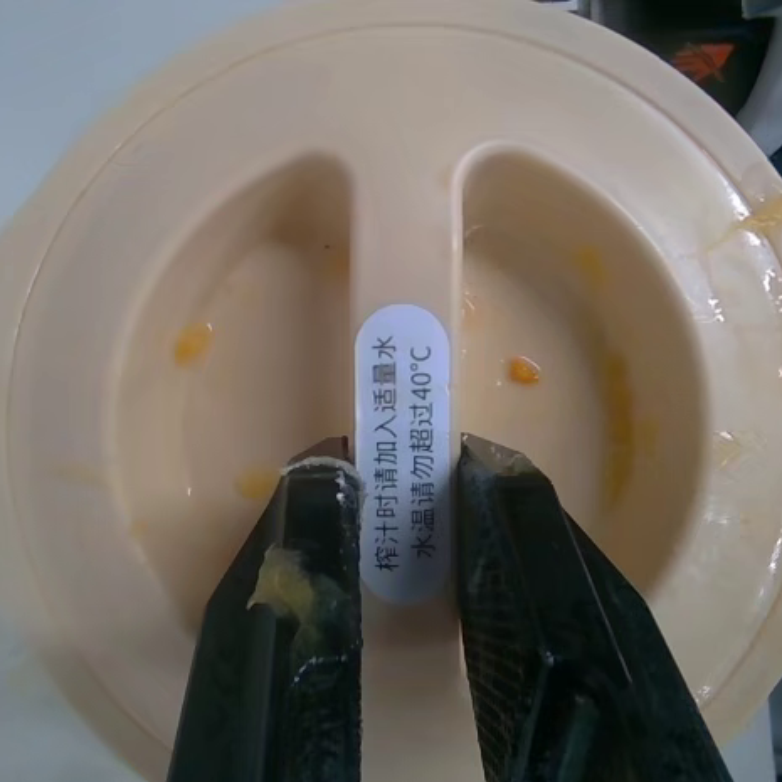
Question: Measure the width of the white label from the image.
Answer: roughly 1.3 centimeters

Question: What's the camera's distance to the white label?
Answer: roughly 9.5 centimeters

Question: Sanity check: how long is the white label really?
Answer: roughly 4.2 centimeters

